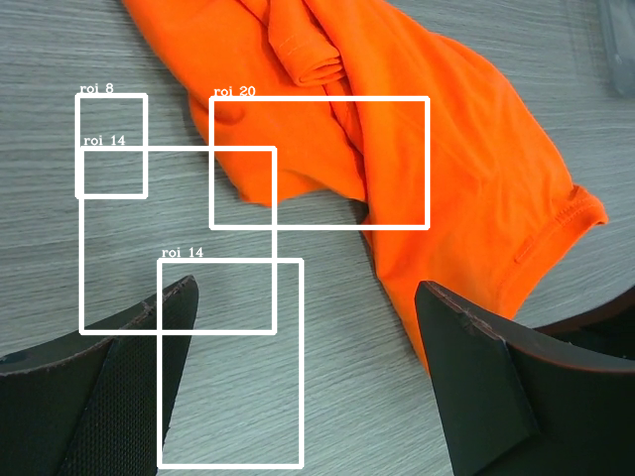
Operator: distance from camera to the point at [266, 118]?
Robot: 8.0 inches.
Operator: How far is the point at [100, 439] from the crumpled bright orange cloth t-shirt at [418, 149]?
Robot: 8.9 inches.
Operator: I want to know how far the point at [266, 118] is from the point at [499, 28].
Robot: 11.1 inches.
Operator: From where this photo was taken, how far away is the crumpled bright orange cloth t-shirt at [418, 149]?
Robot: 9.9 inches.
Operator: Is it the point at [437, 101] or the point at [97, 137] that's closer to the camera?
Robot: The point at [97, 137].
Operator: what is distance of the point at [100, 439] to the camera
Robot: 3.2 inches.
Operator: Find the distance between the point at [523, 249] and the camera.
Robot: 12.5 inches.
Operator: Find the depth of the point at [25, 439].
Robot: 2.4 inches.
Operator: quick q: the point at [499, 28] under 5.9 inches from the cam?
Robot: No.
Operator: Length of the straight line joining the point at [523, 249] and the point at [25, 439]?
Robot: 13.2 inches.
